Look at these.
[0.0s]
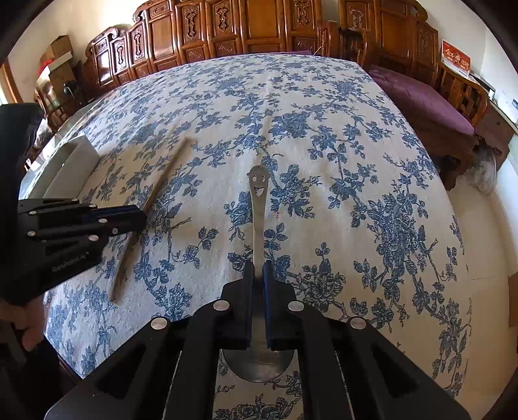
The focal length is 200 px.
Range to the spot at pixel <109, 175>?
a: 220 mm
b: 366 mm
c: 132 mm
a: 220 mm
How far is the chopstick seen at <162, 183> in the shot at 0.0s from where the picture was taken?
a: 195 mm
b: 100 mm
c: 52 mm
a: 195 mm
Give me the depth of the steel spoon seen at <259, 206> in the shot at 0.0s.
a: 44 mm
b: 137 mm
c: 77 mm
b: 137 mm
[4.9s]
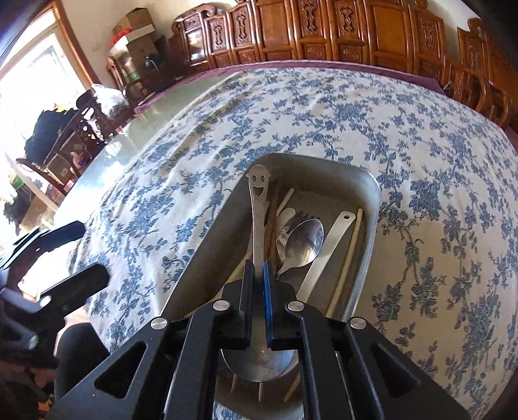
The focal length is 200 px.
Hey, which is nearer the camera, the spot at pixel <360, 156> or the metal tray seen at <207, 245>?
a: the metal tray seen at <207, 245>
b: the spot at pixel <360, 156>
a: the metal tray seen at <207, 245>
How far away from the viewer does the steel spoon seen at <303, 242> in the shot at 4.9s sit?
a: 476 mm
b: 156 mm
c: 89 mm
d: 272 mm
b: 156 mm
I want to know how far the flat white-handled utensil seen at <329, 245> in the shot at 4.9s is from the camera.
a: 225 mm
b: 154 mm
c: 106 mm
b: 154 mm
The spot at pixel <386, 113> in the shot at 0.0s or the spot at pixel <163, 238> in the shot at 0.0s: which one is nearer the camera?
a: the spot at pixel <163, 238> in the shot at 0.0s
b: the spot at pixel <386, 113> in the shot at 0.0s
a: the spot at pixel <163, 238> in the shot at 0.0s
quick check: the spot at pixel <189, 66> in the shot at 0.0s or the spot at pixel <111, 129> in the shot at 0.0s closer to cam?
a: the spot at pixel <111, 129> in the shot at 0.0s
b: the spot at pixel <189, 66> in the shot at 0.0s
a: the spot at pixel <111, 129> in the shot at 0.0s
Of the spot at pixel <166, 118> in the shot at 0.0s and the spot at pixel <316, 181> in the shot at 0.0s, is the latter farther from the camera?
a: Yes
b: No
b: No
